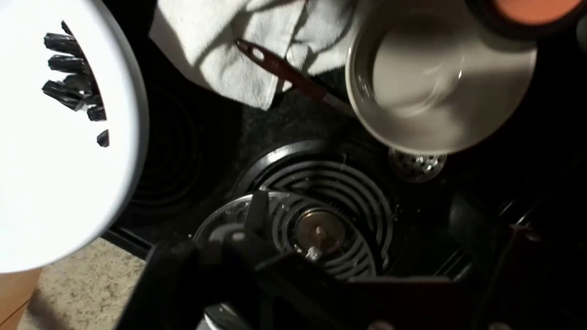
(1) What depth would a depth sensor at the camera report for the lid @ x=355, y=256, in cm? Round it.
Solution: Roughly 43 centimetres from the viewpoint.
(2) If you stretched a string from the spot at pixel x=117, y=194 straight to the lid @ x=355, y=256, how long would it be, in cm? Round it.
Solution: Straight line: 29 centimetres.
(3) Is the spot at pixel x=300, y=118 or the spot at pixel x=117, y=194 the nearer one?
Solution: The spot at pixel x=117, y=194, by the look of it.
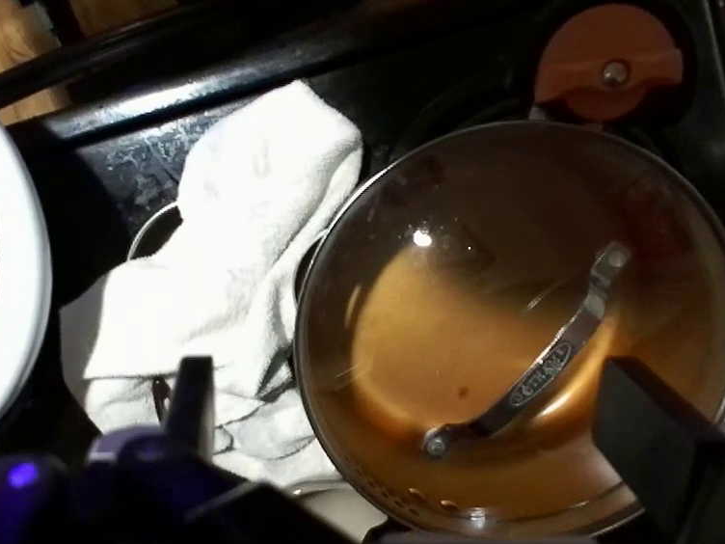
(4) What depth would a depth sensor at the camera report for the spot at pixel x=695, y=232, in cm? Round it.
Solution: Roughly 39 centimetres from the viewpoint.
(5) If you stretched a string from the spot at pixel x=224, y=463 straight to the spot at pixel x=383, y=271, how long would it be, in cm? Round it.
Solution: Straight line: 19 centimetres.
(6) Is the spot at pixel x=2, y=499 or the spot at pixel x=498, y=117 the nearer one?
Solution: The spot at pixel x=2, y=499, by the look of it.
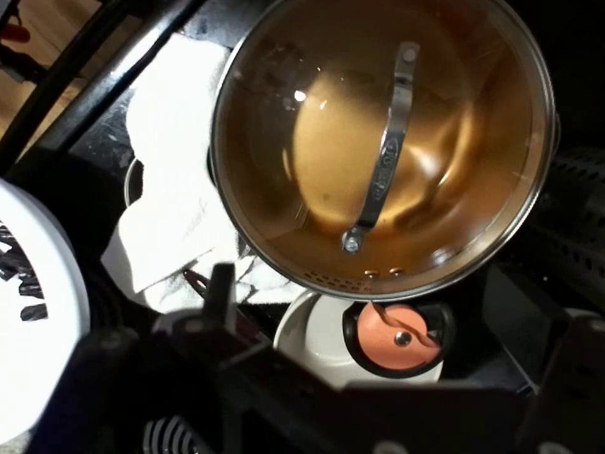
(7) What depth would a depth sensor at the camera report for the spot at pixel x=304, y=50, in cm? Round it.
Solution: Roughly 37 centimetres from the viewpoint.
(8) If you stretched a string from the lid @ x=386, y=158 straight to the spot at pixel x=503, y=326, how long would it be, in cm? Round it.
Solution: Straight line: 13 centimetres.
(9) Is the lid @ x=386, y=158 or the spot at pixel x=99, y=279 the nearer one?
Solution: The lid @ x=386, y=158, by the look of it.
